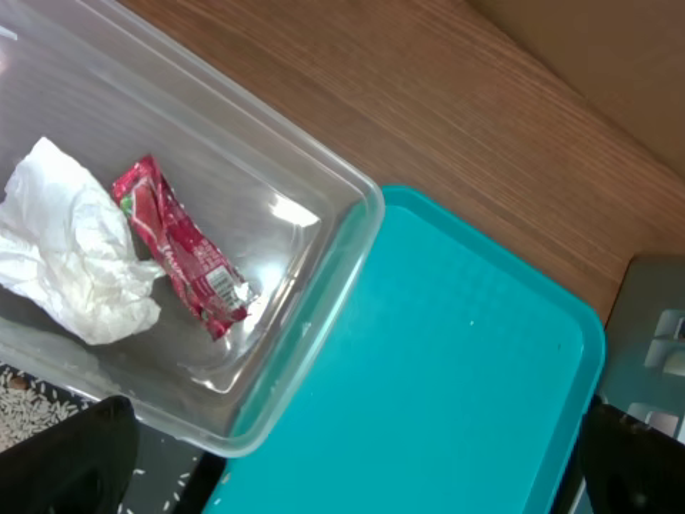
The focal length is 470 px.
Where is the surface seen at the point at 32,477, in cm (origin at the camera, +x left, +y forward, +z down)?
(4.4, 6.7, 3.1)

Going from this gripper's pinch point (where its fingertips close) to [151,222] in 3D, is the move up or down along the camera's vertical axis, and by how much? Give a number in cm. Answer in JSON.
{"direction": "up", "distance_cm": 5.8}

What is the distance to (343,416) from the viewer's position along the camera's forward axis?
0.382 metres

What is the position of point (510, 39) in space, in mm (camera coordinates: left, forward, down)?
(-170, 462, -221)

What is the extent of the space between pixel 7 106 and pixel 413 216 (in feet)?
1.026

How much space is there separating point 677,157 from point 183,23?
52.2 centimetres

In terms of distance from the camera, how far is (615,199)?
1.619 ft

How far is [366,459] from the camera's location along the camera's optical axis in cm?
38.5

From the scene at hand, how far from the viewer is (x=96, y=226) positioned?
31.2cm

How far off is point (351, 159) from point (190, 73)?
0.165 m

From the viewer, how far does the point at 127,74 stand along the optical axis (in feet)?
1.123

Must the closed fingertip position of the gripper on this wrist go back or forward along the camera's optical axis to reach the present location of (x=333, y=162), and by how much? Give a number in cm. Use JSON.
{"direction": "forward", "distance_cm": 19.1}

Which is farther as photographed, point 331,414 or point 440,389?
point 440,389

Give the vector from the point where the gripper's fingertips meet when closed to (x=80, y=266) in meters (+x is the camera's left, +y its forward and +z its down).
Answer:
(0.169, 0.205, -0.028)

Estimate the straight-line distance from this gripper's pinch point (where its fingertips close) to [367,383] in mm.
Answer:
305

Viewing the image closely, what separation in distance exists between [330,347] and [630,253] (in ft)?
1.160

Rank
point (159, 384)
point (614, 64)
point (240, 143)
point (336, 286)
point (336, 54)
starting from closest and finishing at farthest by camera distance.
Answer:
1. point (336, 286)
2. point (159, 384)
3. point (240, 143)
4. point (336, 54)
5. point (614, 64)

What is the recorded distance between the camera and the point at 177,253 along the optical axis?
1.062ft

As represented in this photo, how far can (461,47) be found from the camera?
0.444 meters

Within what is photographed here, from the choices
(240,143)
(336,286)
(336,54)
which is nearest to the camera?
(336,286)

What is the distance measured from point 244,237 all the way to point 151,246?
2.77 inches

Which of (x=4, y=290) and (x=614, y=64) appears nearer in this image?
(x=4, y=290)

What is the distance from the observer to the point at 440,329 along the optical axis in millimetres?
415

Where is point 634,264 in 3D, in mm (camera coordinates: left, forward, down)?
(-318, 489, 8)

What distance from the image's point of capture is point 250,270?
36.7cm

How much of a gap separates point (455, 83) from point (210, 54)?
22.4 centimetres

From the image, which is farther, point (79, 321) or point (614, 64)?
point (614, 64)
